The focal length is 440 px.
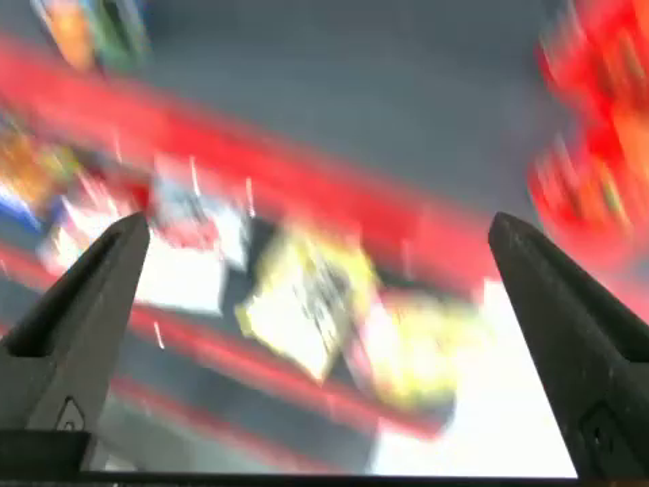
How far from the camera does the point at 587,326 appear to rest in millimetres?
88

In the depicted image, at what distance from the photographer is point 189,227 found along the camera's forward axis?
0.65 m

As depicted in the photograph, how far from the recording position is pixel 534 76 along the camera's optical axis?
0.35 meters

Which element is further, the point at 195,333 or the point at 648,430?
the point at 195,333

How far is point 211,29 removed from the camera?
11.87 inches

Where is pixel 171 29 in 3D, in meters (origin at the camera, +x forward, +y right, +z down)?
(0.294, -0.104, -0.145)

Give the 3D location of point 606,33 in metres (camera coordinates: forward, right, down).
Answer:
(0.315, 0.187, -0.140)

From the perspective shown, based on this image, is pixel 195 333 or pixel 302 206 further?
pixel 195 333

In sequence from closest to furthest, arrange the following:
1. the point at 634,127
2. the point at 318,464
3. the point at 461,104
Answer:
the point at 634,127 → the point at 461,104 → the point at 318,464

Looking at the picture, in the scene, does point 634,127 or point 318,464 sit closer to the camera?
point 634,127

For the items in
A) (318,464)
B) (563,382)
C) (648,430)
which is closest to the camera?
(648,430)

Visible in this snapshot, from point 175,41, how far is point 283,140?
107mm

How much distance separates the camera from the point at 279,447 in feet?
3.11

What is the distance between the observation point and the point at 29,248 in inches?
24.22

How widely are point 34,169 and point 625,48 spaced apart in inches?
28.43

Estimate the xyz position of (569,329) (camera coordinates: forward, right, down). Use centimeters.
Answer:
(9.3, 4.8, 1.7)

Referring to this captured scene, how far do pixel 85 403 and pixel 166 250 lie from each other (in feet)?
1.90

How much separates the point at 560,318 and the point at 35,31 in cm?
32.4

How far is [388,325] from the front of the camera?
543 millimetres

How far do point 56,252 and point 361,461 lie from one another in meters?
0.74

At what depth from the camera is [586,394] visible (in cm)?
8.8

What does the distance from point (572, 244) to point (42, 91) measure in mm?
348

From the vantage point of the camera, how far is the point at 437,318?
0.52 meters
